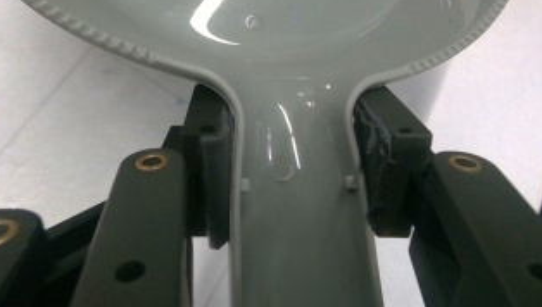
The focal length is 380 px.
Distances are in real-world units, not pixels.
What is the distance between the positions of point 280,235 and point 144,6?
8.0 centimetres

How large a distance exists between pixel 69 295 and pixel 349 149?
67 millimetres

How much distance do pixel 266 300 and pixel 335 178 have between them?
0.107ft

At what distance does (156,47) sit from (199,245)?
73 mm

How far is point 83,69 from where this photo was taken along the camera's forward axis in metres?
0.147

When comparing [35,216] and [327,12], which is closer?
[35,216]

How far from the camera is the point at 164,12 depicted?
0.374 ft

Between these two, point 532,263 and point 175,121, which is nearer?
point 532,263

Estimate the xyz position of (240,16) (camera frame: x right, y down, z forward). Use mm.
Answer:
(-10, -45, 121)

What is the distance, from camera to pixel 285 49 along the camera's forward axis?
0.393 feet

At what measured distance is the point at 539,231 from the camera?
0.062 metres

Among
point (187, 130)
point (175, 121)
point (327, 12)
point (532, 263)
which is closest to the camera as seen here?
point (532, 263)

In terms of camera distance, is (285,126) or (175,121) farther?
(175,121)

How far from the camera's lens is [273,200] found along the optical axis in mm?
90

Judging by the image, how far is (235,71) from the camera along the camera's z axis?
0.106 meters

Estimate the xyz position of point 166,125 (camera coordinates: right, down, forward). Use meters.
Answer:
(-0.041, -0.011, 0.147)

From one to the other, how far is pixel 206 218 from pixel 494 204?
0.058 meters

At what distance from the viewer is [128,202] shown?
0.066 meters

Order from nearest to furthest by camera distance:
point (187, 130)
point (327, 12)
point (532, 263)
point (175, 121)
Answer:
1. point (532, 263)
2. point (187, 130)
3. point (327, 12)
4. point (175, 121)

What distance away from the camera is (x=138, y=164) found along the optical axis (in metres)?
0.077

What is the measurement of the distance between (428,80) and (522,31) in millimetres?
63

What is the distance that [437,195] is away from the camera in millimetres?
75

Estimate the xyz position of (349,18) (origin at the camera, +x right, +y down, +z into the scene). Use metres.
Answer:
(0.027, -0.047, 0.128)
